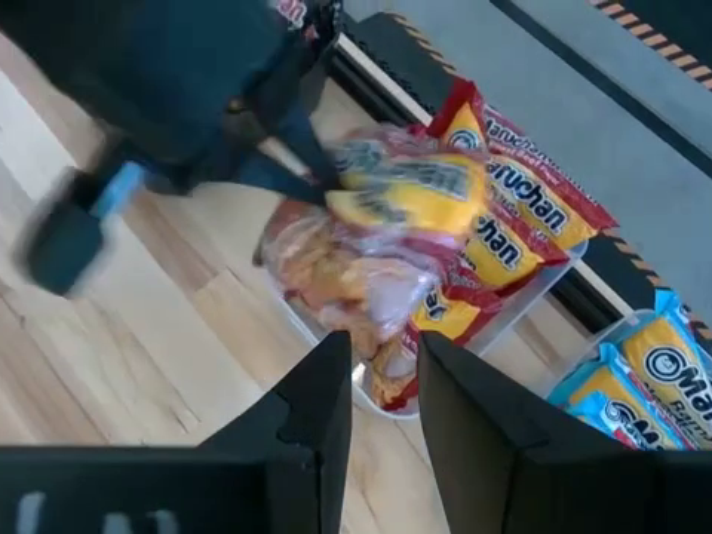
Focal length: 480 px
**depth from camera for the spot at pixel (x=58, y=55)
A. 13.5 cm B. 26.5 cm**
A.

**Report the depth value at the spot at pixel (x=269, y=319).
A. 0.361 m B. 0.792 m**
A.

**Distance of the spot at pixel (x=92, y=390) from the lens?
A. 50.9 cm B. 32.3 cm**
B.

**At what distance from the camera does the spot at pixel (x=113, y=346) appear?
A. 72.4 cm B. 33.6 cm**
B.

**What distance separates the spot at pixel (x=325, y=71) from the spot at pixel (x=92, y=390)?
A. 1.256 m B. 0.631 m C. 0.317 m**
C.

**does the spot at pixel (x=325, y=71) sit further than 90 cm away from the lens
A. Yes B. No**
B.

